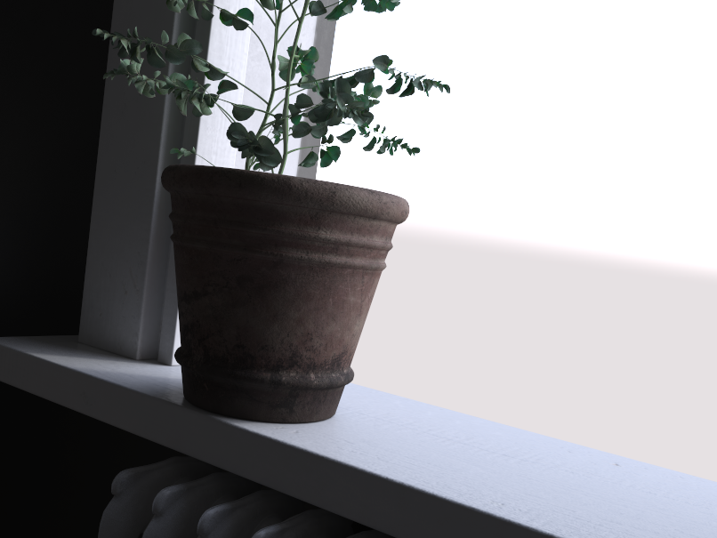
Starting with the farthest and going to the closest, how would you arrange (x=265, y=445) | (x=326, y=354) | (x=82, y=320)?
(x=82, y=320)
(x=326, y=354)
(x=265, y=445)

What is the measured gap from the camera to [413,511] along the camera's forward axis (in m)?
0.90

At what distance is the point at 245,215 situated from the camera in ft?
3.43

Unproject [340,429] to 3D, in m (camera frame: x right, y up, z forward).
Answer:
(-0.03, -0.23, 1.12)

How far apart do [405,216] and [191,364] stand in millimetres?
375

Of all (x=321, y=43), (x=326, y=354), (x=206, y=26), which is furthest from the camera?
(x=321, y=43)

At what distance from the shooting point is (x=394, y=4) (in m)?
1.28

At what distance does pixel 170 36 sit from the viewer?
55.5 inches

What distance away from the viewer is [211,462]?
109 centimetres

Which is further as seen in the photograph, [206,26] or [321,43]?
[321,43]

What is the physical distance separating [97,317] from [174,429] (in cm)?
45

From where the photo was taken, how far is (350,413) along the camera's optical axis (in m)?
1.24

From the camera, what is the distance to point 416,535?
0.90 m

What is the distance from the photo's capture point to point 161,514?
41.0 inches

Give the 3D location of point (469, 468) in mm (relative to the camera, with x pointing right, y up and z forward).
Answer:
(144, -259, 1016)

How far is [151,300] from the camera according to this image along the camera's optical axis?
144cm

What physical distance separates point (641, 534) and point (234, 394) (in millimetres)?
554

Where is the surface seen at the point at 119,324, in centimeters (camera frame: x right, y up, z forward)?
(-45, -10, 146)

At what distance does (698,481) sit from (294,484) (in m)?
0.58

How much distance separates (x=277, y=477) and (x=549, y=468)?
371 millimetres

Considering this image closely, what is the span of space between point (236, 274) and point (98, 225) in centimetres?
56

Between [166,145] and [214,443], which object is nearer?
[214,443]

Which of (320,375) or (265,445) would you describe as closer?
(265,445)
